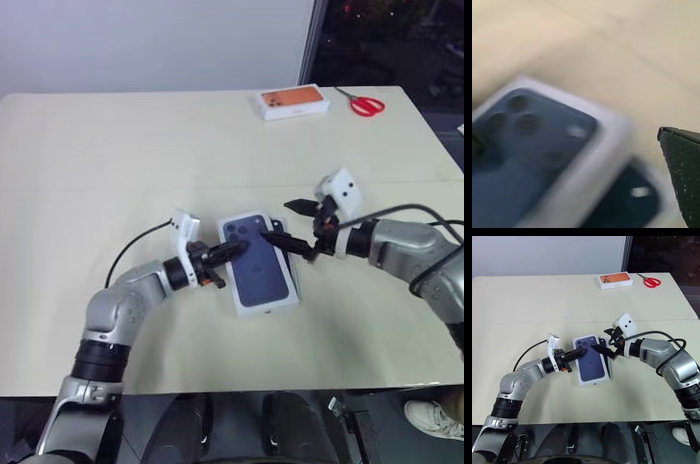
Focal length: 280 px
<question>how far is the spot at x=680, y=142 from the spot at x=699, y=198 in real life
Measure in centimetres. Number only.</question>
<answer>1.8</answer>
<question>Estimate the camera's range to the spot at x=690, y=205. Measure in centimetres. Number only.</question>
<answer>8.8</answer>
<question>what is distance of the spot at x=686, y=184 to the camera
Measure in centimetres. Number only.</question>
<answer>9.1</answer>
<question>From the spot at x=671, y=164, how far is the spot at x=686, y=184 (centimetres)? Number only.</question>
<answer>1.1</answer>
